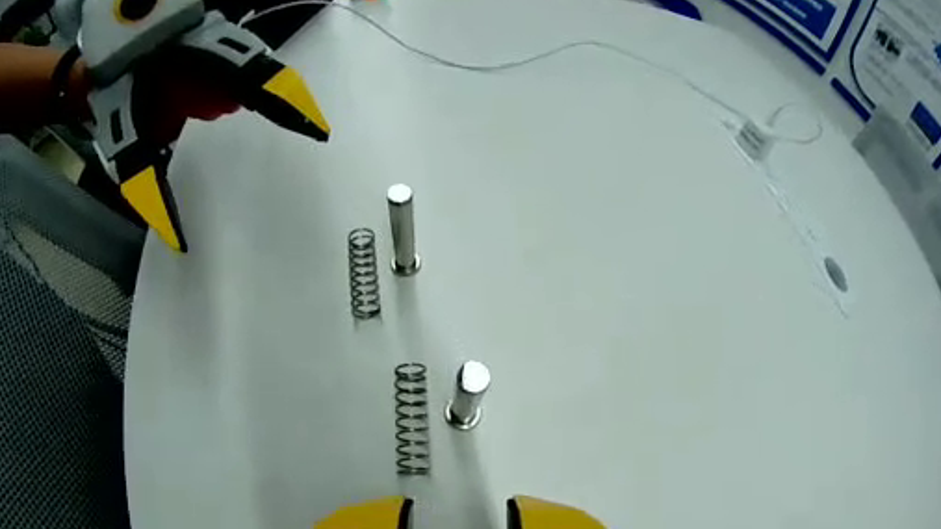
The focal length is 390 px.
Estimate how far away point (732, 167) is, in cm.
30.3
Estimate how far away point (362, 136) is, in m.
0.274
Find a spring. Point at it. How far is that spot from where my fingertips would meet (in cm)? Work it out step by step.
Where the fingertips would meet: pixel (472, 494), depth ≈ 12.5 cm
Spring: pixel (411, 403), depth ≈ 18.4 cm
Ahead = object depth - fingertip depth = 18.4 - 12.5 = 5.9 cm
Right of the fingertips ≈ -2.8 cm
Down from the fingertips ≈ -1.9 cm
Straight-line distance = √(ahead² + right² + down²) = √(5.9² + (-2.8)² + (-1.9)²) = 6.8 cm
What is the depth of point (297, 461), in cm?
16.7
